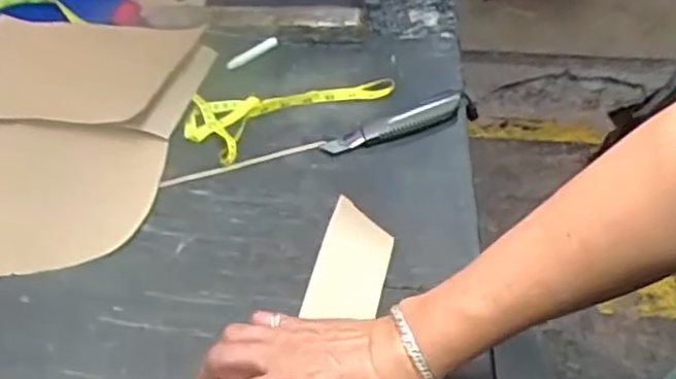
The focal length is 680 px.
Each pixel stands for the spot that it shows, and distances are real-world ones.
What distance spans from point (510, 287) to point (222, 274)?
26.8 centimetres

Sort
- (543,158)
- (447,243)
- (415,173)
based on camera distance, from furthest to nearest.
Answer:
(543,158) > (415,173) > (447,243)

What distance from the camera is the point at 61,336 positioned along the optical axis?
1.784 feet

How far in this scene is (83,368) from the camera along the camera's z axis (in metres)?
0.52

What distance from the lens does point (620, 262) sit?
1.322 ft

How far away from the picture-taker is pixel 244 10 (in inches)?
35.25

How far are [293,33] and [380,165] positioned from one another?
0.908 ft

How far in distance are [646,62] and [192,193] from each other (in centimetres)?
191.7

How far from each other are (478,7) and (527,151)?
0.56 meters

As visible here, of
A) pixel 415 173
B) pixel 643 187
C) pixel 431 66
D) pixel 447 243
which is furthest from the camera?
pixel 431 66

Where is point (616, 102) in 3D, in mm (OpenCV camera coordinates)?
(878, -274, 2155)

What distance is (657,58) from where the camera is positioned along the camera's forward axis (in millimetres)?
2135

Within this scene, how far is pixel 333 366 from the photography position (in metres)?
0.43

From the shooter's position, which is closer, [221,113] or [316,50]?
[221,113]

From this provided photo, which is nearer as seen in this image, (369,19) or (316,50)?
(316,50)

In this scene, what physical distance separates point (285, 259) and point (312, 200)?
87mm

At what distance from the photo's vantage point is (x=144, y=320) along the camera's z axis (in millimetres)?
556

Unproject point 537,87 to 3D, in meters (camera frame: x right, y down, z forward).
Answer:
(0.637, -0.327, 2.185)

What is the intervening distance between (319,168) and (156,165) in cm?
16.4

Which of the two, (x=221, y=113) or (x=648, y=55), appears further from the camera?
(x=648, y=55)

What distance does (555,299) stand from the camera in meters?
0.42

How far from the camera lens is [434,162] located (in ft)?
2.31

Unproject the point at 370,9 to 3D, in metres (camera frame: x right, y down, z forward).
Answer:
(0.048, -0.265, 1.009)
